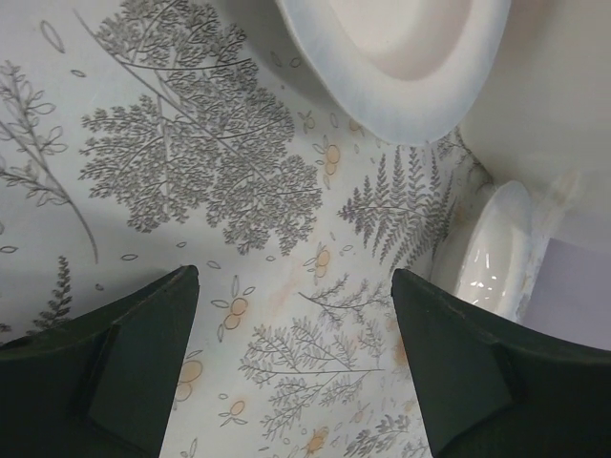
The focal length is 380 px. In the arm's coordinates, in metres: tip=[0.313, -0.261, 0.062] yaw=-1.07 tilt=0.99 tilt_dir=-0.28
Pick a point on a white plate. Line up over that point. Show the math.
White plate: pixel (406, 64)
Where the gripper would land: (234, 257)
Offset right in the picture ≈ 0.093 m
Offset up in the picture ≈ 0.094 m
Picture right, in the arm's axes = (cos(yaw), sin(yaw)) = (cos(-1.07), sin(-1.07)) = (0.480, -0.877)
Picture up, in the arm's axes = (-sin(yaw), cos(yaw)) = (0.877, 0.480)
Move = offset right × picture right + offset up × picture up = 0.093 × (0.480, -0.877) + 0.094 × (0.877, 0.480) = (0.127, -0.036) m
New position = tip + move = (0.313, -0.261) + (0.127, -0.036) = (0.440, -0.297) m
Distance to move = √(0.127² + (-0.036)²) = 0.132 m
Already lined up (within 0.02 m)? 0.132 ≥ 0.02, so no
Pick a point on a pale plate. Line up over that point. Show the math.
Pale plate: pixel (482, 258)
Where the gripper would land: (234, 257)
Offset right in the picture ≈ 0.285 m
Offset up in the picture ≈ -0.059 m
Picture right, in the arm's axes = (cos(yaw), sin(yaw)) = (cos(-1.07), sin(-1.07)) = (0.480, -0.877)
Picture up, in the arm's axes = (-sin(yaw), cos(yaw)) = (0.877, 0.480)
Move = offset right × picture right + offset up × picture up = 0.285 × (0.480, -0.877) + (-0.059) × (0.877, 0.480) = (0.085, -0.278) m
New position = tip + move = (0.313, -0.261) + (0.085, -0.278) = (0.398, -0.539) m
Distance to move = √(0.085² + (-0.278)²) = 0.291 m
Already lined up (within 0.02 m)? 0.291 ≥ 0.02, so no
